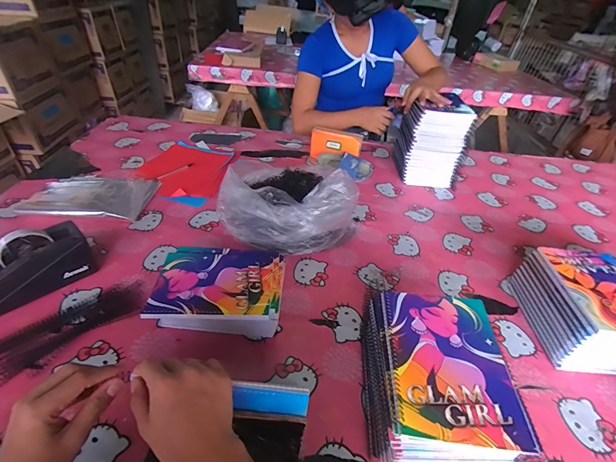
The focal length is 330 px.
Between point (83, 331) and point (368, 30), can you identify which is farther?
point (368, 30)

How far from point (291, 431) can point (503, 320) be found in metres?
0.490

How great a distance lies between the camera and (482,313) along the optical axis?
1.556ft

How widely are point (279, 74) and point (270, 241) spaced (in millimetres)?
1805

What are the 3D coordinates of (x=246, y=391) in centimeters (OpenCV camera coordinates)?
(-6.9, 18.0, 37.0)

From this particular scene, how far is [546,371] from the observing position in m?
0.581

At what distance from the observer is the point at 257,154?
1.185 meters

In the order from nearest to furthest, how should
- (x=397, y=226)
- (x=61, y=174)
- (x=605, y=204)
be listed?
(x=397, y=226), (x=61, y=174), (x=605, y=204)

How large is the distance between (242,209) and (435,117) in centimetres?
63.4

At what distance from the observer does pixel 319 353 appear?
573 mm

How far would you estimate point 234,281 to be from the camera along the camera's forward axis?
58.3 centimetres

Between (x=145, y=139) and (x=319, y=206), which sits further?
(x=145, y=139)

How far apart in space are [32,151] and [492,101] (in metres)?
3.021

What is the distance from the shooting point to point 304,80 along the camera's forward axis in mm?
1156

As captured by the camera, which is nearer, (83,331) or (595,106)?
(83,331)

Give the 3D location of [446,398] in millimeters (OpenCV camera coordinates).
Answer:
(159, 192, 377)

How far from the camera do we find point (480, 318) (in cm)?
46.6

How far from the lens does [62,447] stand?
312mm

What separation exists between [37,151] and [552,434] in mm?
2701

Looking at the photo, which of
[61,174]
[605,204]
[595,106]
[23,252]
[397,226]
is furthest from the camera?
[595,106]

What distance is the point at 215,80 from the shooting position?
221.9cm

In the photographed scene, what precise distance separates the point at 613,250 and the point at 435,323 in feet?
2.564

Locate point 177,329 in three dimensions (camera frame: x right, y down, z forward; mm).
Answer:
(-229, 173, 580)
